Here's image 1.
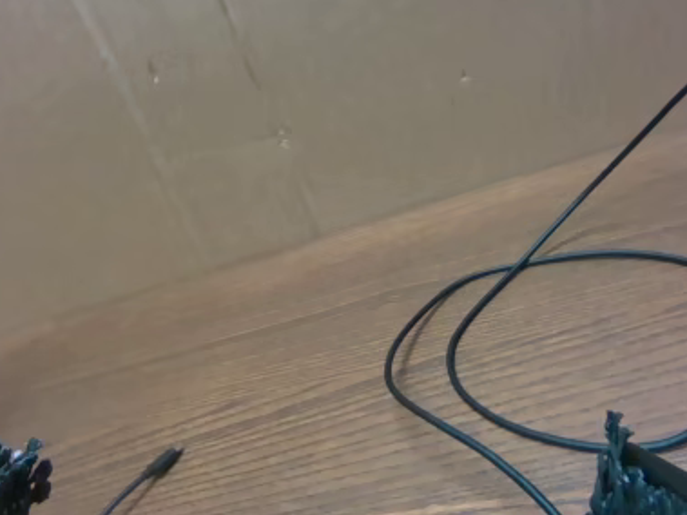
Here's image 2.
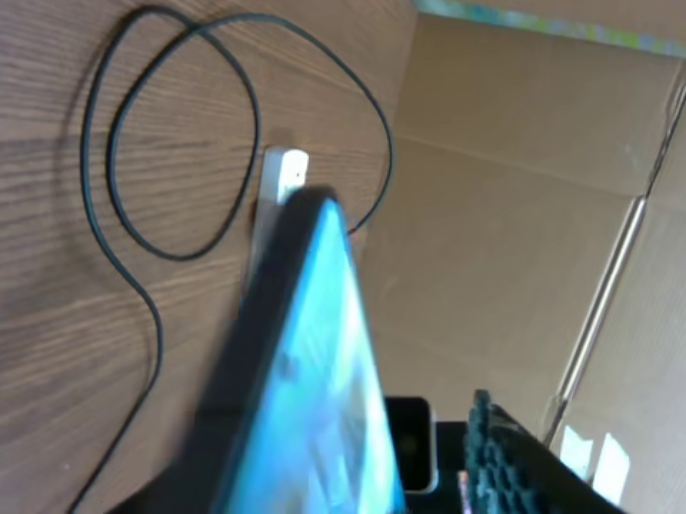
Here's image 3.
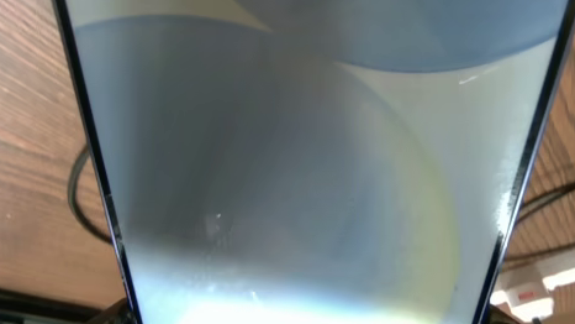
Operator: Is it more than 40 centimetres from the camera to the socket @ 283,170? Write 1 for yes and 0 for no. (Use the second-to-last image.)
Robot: 1
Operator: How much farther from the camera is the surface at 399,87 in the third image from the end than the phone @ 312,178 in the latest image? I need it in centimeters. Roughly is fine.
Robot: 50 centimetres
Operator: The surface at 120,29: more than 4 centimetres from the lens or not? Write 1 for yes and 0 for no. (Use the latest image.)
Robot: 1
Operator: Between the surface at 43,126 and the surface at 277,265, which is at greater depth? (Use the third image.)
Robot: the surface at 43,126
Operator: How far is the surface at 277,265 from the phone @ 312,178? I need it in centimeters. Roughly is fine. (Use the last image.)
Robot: 2 centimetres
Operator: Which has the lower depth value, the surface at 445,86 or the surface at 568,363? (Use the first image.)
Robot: the surface at 568,363
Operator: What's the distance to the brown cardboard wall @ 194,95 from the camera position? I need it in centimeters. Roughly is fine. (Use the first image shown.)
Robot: 60 centimetres
